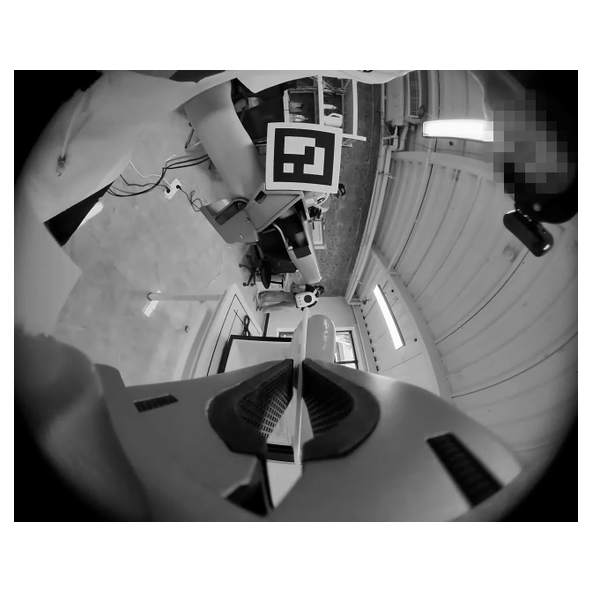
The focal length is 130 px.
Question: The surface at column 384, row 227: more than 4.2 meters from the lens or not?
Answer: No.

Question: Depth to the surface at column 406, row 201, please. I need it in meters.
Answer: 1.55 meters.

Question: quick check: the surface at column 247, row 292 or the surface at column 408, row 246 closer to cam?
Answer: The surface at column 408, row 246.

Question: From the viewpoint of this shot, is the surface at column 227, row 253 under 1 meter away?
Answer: No.

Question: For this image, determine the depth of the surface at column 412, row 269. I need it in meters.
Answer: 1.69 meters.

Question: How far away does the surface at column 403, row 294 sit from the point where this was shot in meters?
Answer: 1.77 meters.

